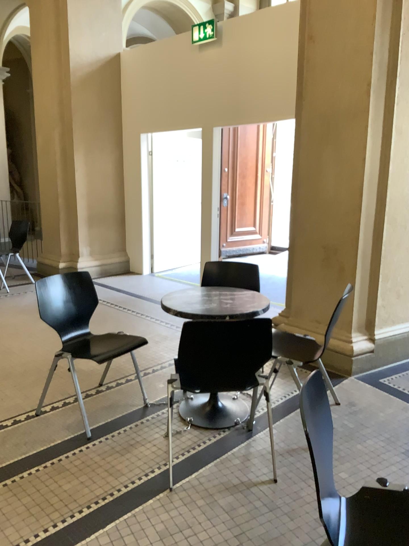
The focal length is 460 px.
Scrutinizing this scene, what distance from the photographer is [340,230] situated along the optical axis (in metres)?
3.36

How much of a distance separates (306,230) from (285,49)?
6.99 ft

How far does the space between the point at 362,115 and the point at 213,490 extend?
2.55 metres

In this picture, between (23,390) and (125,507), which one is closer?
(125,507)

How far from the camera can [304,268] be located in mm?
3648

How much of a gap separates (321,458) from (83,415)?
1489 millimetres

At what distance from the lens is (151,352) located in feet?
12.4

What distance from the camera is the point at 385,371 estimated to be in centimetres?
338

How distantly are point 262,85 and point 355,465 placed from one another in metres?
3.87

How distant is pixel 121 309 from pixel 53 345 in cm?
99

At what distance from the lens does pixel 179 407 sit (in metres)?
2.76

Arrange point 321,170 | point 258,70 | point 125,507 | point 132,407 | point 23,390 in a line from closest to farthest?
point 125,507, point 132,407, point 23,390, point 321,170, point 258,70

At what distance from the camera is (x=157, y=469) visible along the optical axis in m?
2.26

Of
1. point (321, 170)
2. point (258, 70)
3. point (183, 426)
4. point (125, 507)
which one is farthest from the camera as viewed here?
point (258, 70)

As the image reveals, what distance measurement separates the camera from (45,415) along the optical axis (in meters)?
2.71

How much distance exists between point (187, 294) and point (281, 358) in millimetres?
691

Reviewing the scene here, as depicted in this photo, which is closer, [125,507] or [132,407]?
[125,507]

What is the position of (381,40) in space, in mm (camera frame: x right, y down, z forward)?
(1184, -1551, 3070)

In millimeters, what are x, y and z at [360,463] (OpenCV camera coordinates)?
(785, 970, 2316)

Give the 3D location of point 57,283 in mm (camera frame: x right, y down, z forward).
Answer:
(-894, 74, 2760)

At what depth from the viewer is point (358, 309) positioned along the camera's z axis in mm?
3465

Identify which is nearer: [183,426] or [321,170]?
[183,426]

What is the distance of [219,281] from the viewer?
3225 mm
